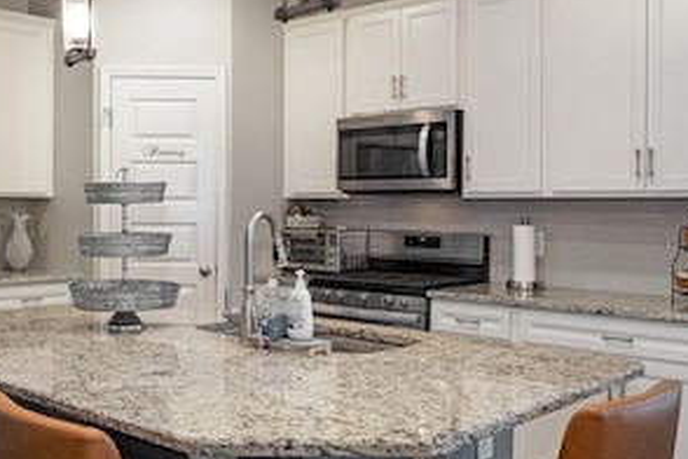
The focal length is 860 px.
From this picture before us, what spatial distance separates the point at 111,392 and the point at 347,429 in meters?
0.58

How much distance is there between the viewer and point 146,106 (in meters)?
4.66

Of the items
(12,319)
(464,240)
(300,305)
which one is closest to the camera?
(300,305)

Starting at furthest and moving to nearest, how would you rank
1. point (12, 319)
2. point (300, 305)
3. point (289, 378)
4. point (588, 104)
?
point (588, 104)
point (12, 319)
point (300, 305)
point (289, 378)

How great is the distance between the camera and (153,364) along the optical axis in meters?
2.16

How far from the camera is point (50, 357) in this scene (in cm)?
225

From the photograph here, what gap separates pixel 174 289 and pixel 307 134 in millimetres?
2435

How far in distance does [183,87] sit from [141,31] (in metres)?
0.40

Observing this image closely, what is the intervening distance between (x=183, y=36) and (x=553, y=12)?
2.00m

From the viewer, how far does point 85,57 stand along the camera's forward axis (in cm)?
281

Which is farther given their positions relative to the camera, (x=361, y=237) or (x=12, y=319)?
(x=361, y=237)

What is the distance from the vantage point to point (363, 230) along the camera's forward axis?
4.95m

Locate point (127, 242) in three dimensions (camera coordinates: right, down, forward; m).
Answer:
(-0.63, 0.04, 2.45)

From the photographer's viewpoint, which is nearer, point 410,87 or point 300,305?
point 300,305

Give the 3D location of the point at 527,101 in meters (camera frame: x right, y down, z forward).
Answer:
(0.85, -0.60, 4.07)

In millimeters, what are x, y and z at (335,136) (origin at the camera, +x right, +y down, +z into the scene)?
(-53, -520, 4811)

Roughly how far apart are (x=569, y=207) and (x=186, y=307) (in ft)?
6.56

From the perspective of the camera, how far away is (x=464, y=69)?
14.0ft

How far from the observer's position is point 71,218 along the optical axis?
4849mm

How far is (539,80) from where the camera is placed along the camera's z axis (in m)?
4.02

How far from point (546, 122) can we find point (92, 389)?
8.99 feet

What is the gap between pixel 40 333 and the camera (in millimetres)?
2639

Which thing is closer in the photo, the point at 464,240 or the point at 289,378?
the point at 289,378
